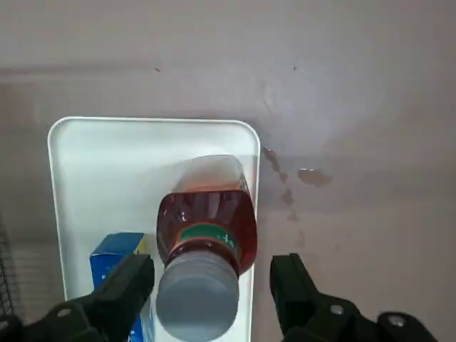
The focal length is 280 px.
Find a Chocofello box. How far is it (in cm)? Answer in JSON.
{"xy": [117, 245], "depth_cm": 34.4}
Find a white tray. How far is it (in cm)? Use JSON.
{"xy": [112, 171], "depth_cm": 35.9}
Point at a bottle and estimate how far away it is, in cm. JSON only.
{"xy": [206, 224], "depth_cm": 16.8}
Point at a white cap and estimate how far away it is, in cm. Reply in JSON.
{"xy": [198, 288], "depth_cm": 12.4}
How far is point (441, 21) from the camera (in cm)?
33.1
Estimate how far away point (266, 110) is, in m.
0.348
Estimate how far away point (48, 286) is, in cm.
39.3
